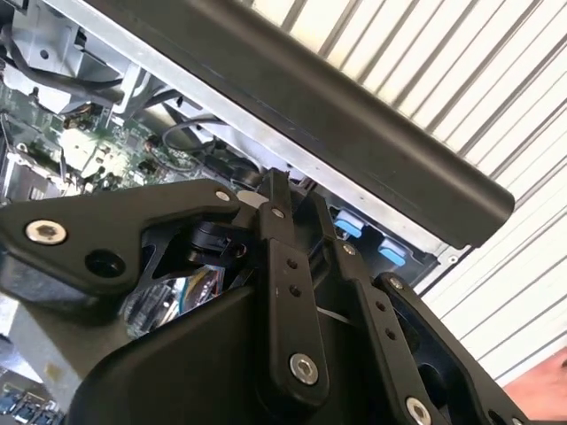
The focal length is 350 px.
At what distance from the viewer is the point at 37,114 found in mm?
353

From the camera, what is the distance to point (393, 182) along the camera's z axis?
0.573 feet

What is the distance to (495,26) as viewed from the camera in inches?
10.50

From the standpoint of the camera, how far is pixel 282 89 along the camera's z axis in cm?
16.5

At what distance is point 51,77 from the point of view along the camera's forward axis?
0.217 meters

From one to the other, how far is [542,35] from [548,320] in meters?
0.294

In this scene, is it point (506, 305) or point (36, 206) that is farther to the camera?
point (506, 305)

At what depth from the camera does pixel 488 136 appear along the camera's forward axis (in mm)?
307

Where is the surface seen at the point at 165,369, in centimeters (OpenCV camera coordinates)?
(-2.1, 2.8, 6.1)

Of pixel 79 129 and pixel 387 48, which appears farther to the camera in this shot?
pixel 79 129

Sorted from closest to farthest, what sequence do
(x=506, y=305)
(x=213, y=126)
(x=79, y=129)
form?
(x=213, y=126) < (x=79, y=129) < (x=506, y=305)

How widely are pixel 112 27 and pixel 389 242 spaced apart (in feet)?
0.595

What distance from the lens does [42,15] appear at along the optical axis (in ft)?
0.762

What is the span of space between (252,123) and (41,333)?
0.431 ft

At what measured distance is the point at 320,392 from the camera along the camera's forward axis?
0.208ft

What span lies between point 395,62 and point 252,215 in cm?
22.7

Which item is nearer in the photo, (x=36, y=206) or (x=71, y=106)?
(x=36, y=206)

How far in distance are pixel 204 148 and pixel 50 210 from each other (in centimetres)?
27.0

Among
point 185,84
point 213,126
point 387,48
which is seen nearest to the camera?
point 185,84

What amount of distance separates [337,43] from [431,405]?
27.7 cm

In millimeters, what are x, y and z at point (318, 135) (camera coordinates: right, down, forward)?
(18, -36, 171)

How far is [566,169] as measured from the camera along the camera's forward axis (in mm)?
310

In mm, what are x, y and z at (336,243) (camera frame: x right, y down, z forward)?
(21, 13, 134)
